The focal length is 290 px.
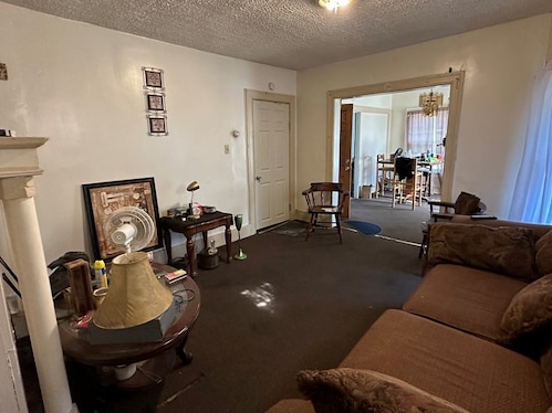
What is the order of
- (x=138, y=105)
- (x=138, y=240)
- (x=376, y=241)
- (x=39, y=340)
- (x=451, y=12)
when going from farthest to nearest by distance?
(x=376, y=241) > (x=138, y=105) > (x=451, y=12) > (x=138, y=240) > (x=39, y=340)

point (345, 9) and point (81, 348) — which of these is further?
point (345, 9)

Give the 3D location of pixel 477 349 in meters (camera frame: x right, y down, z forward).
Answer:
(0.90, 0.64, 1.30)

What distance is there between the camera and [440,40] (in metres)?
3.06

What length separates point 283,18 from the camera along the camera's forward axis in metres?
2.48

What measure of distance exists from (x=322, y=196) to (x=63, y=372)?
3792 mm

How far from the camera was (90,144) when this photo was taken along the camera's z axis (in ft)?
8.96

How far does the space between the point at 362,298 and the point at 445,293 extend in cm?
95

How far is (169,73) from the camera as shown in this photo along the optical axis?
313 cm

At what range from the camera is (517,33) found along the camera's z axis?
2.58m

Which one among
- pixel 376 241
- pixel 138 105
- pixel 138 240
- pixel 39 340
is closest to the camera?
pixel 39 340

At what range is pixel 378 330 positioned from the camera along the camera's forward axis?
1466mm

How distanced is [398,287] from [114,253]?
108 inches

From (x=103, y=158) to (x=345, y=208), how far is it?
3.52 m

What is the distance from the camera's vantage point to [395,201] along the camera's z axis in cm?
627

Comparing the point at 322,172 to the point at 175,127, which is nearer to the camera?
the point at 175,127

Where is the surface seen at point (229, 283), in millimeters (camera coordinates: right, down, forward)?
(-452, 753, 2967)

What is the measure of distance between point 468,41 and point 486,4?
2.37 feet

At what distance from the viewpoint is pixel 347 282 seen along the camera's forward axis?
9.49ft

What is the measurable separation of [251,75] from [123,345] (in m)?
3.52

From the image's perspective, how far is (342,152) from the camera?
4.68 m

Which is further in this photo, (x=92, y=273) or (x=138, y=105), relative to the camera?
(x=138, y=105)

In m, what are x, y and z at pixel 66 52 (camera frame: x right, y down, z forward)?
(-1.79, -1.33, 2.49)
